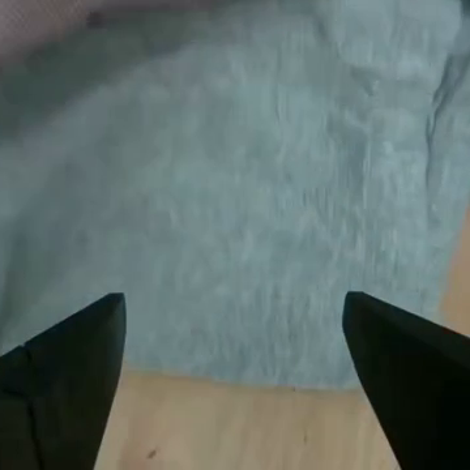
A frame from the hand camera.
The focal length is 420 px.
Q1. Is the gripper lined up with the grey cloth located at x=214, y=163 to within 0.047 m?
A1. yes

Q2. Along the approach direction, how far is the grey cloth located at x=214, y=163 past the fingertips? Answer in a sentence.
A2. Depth-wise, along the approach, the grey cloth located at x=214, y=163 lies in front of the fingers by 0.040 m.

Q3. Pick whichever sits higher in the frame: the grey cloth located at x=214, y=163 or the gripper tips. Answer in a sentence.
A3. The grey cloth located at x=214, y=163 is higher in the frame.

